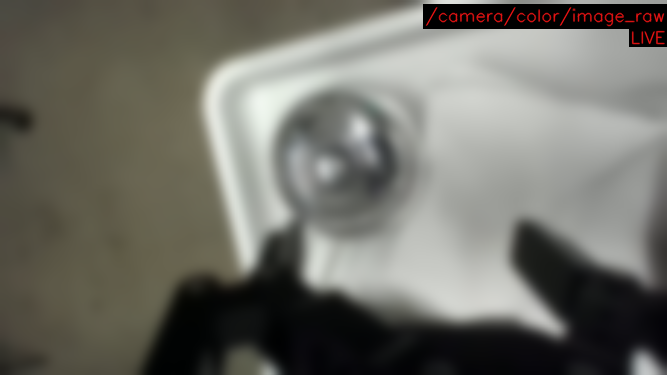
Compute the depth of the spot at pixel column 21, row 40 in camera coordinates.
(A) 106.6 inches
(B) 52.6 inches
B
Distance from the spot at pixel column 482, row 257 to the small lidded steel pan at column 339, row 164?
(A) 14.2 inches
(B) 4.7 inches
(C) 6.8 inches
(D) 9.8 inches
B
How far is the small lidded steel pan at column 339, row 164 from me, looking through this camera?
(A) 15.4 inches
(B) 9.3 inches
B
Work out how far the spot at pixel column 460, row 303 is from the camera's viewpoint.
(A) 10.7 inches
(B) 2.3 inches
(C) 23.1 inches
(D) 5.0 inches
A
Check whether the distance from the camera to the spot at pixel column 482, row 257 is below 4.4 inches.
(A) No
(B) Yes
A
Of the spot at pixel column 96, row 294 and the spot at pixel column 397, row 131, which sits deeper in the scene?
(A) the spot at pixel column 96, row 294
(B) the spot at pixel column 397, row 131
A
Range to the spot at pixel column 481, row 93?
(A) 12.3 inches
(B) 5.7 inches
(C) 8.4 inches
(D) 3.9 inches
C
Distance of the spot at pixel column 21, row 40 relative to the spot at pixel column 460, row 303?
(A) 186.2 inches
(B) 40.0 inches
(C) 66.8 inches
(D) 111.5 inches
C
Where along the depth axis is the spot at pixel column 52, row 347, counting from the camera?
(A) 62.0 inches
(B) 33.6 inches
A
